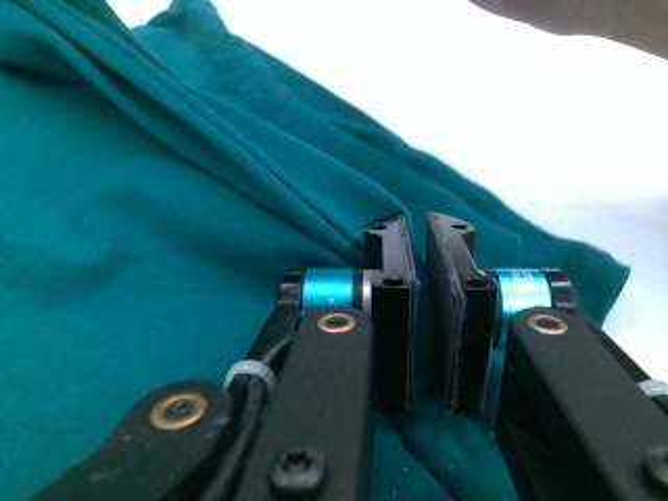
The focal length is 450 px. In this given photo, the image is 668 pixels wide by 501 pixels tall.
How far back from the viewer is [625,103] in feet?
0.746

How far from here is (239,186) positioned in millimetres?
147

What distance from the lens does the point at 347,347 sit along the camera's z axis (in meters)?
0.067

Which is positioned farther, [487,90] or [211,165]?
[487,90]

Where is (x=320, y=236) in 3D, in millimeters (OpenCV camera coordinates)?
(-4, -4, 132)

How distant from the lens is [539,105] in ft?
0.722

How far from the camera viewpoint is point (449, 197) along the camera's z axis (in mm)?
166

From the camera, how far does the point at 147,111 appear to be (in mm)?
159

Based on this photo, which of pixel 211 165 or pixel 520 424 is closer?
pixel 520 424

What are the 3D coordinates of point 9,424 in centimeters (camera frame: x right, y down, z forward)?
(-6.4, 3.5, 9.6)

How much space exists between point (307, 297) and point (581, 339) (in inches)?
1.97

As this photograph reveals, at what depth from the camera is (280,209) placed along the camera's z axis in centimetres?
13.8

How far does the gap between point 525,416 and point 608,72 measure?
0.820 feet

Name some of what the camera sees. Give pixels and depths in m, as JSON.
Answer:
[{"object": "fabric", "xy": [122, 241], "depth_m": 0.134}]

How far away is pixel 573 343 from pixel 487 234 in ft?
0.321

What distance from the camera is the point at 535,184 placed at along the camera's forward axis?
188 millimetres

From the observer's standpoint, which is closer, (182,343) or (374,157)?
(182,343)

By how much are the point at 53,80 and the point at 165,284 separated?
3.95 inches
